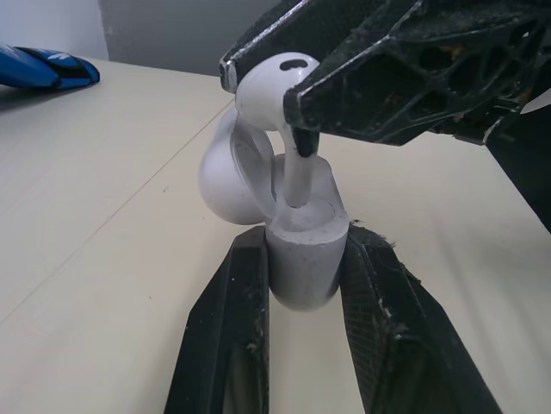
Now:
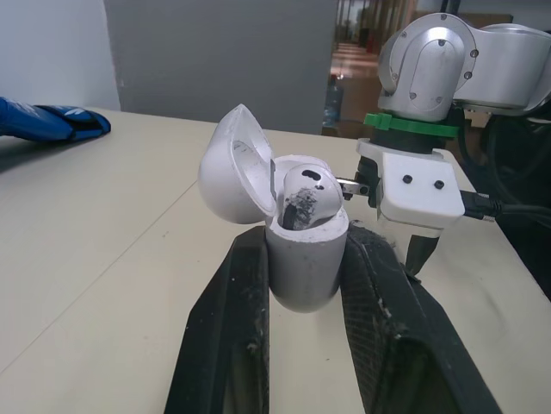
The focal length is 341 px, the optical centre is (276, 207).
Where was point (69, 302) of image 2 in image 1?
[62, 251]
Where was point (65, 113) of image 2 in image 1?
[48, 57]
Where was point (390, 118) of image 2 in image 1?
moved
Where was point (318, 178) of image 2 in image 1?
moved
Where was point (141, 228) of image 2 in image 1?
[135, 179]
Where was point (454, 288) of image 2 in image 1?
[453, 247]
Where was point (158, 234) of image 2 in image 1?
[153, 186]
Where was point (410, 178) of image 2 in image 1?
moved
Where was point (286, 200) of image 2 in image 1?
moved
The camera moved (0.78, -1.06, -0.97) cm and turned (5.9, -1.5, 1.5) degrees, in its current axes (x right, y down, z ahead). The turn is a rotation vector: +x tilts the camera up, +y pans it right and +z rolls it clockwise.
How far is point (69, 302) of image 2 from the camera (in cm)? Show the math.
In image 1: (62, 251)
Lens distortion: small
Corrected for the turn = (62, 251) rotated by (-5.9, 1.5, -1.5) degrees = (72, 292)
Parallax in y = 292 - 302 = -10 px
Pixels from centre = 292 - 207 = 85 px
Depth = (focal length · move down - pixels from centre · move ahead) / parallax = (341 · (-1.06) - 85 · (-0.97)) / (-10) = (-361.46 - (-82.45)) / (-10) = -279.01 / (-10) = 27.9 cm
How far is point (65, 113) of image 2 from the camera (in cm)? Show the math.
In image 1: (48, 57)
Lens distortion: small
Corrected for the turn = (48, 57) rotated by (-5.9, 1.5, -1.5) degrees = (66, 105)
Parallax in y = 105 - 113 = -8 px, too small to triangulate
Depth ≈ 57.4 cm
